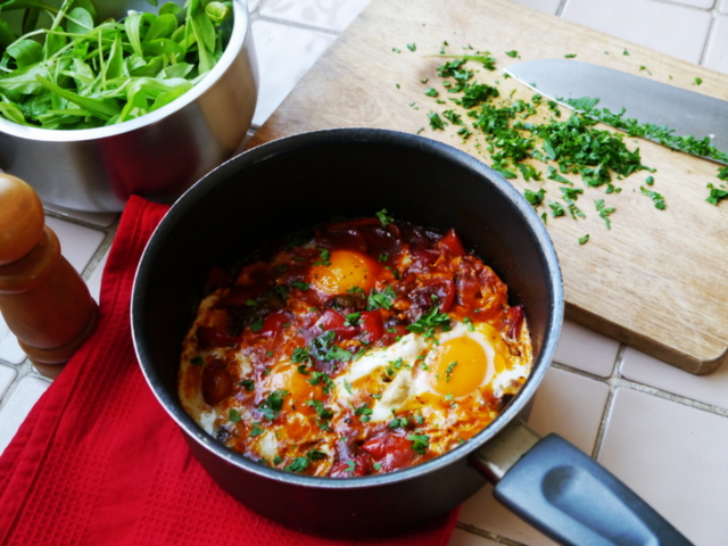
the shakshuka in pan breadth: 156 mm
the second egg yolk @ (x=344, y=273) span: 32 mm
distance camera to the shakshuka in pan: 472 mm
